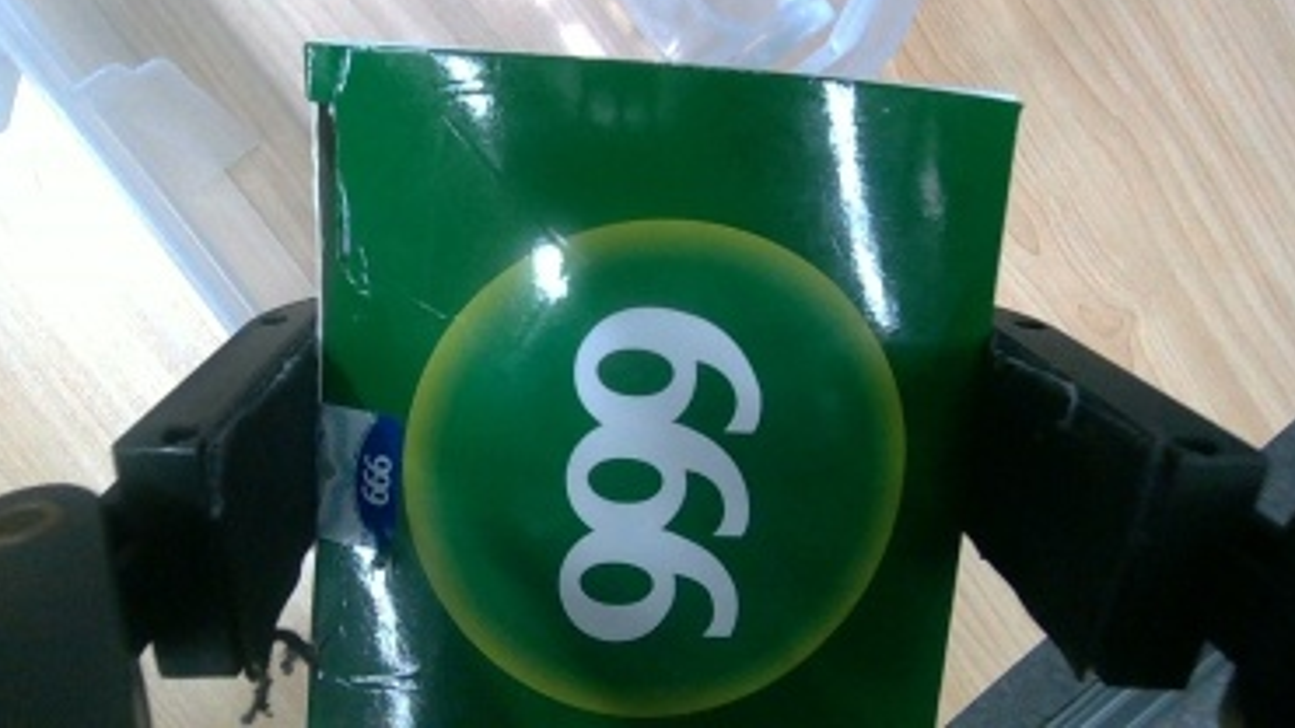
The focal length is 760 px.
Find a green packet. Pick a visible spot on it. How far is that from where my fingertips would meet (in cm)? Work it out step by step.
Where the fingertips would meet: pixel (619, 351), depth ≈ 11.2 cm
Green packet: pixel (659, 257), depth ≈ 7.9 cm
Forward = object depth - fingertip depth = 7.9 - 11.2 = -3.3 cm
Right of the fingertips ≈ 0.2 cm
Down from the fingertips ≈ -1.2 cm
Distance = √(forward² + right² + down²) = √((-3.3)² + 0.2² + (-1.2)²) = 3.5 cm
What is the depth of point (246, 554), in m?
0.071
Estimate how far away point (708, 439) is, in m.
0.081
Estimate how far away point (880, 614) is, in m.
0.086
